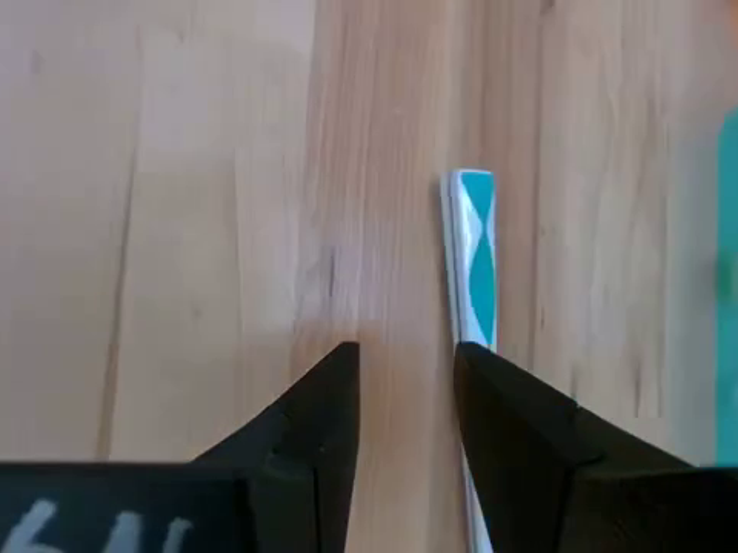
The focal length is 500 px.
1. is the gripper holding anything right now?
it doesn't look like it's gripping anything, as there's an open gap between its two black fingers.
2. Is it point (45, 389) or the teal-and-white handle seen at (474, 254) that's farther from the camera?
The teal-and-white handle seen at (474, 254)
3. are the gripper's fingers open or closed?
open
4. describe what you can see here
a wooden surface with pale, visible grain fills most of the view, with two black gripper fingers coming in from the bottom. a long, thin white and teal object lies on the wood, partly hidden behind the right finger. there's also something teal cut off at the right edge.
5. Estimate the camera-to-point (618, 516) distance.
49mm
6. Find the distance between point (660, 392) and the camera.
186mm
